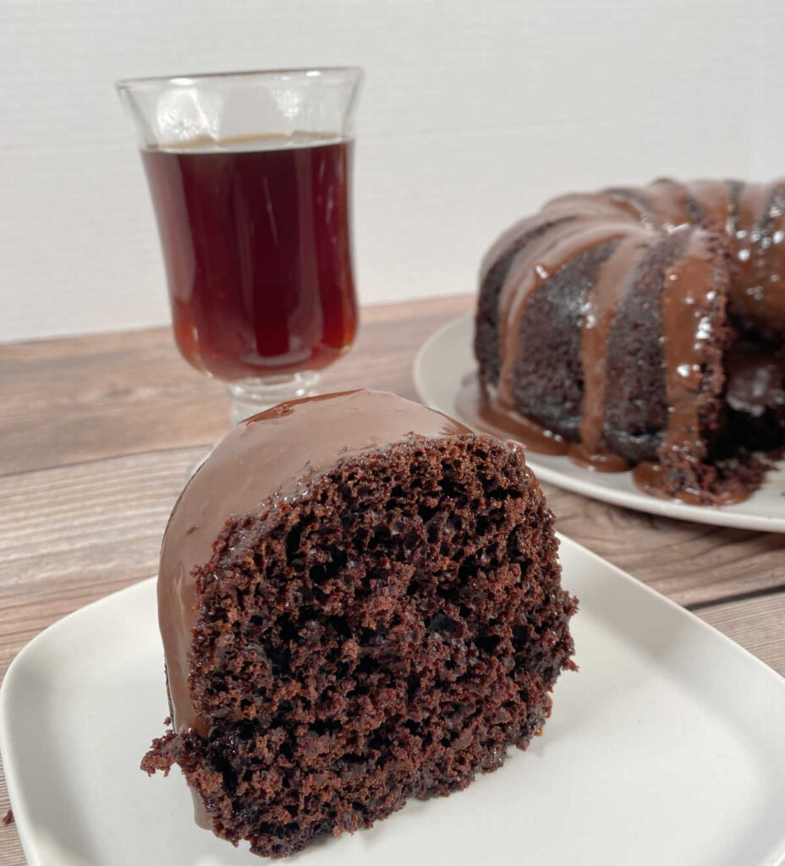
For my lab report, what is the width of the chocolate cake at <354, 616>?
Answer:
9.4 cm
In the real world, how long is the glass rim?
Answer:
7.3 cm
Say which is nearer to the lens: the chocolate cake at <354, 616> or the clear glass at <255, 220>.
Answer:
the chocolate cake
